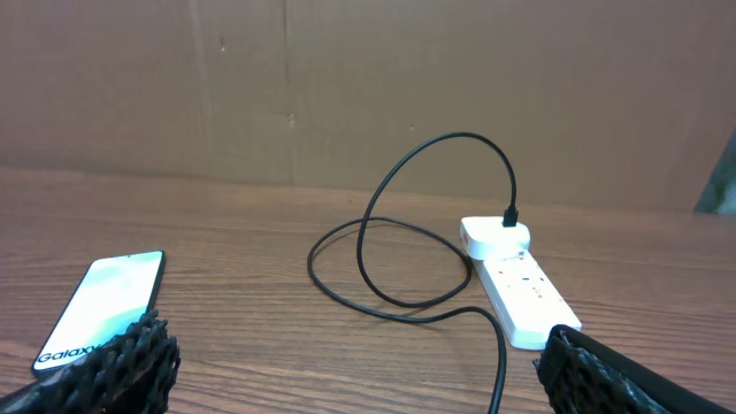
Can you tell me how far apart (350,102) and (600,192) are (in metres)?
0.421

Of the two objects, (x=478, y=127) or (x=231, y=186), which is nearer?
(x=478, y=127)

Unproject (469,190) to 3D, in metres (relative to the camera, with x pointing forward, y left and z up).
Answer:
(0.614, -0.173, 0.024)

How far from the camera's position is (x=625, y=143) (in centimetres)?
55.3

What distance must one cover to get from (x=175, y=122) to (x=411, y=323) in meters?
0.517

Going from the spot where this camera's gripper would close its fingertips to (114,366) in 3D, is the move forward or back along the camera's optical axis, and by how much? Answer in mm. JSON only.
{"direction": "back", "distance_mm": 19}

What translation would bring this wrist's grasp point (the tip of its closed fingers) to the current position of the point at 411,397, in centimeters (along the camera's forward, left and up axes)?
(18.6, -3.5, -11.0)

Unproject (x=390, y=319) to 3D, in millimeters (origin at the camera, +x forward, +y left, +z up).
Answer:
(354, -24, -108)

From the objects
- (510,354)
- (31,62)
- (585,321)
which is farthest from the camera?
(31,62)

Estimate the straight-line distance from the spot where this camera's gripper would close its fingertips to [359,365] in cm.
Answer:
23.2

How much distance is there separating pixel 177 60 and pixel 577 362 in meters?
0.655

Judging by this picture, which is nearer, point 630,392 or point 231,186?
point 630,392

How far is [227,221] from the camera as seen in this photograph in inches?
20.46

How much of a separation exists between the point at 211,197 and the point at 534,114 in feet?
1.674

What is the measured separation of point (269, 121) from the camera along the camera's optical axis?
1.980ft

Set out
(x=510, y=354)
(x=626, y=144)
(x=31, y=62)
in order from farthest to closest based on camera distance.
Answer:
(x=31, y=62) → (x=626, y=144) → (x=510, y=354)

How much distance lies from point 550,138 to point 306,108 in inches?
14.84

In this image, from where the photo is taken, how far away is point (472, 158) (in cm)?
59.0

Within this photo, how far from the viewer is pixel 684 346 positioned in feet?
1.085

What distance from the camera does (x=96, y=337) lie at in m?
0.315

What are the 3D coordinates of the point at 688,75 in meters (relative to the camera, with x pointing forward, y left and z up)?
(0.504, -0.442, 0.177)

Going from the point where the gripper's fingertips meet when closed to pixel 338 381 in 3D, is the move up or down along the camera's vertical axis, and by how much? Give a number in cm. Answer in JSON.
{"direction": "down", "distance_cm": 10.3}

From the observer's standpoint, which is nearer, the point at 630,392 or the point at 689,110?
the point at 630,392

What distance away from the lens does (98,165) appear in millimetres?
677

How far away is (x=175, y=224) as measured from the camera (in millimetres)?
509

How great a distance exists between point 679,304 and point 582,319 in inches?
4.67

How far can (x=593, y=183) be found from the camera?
0.584 meters
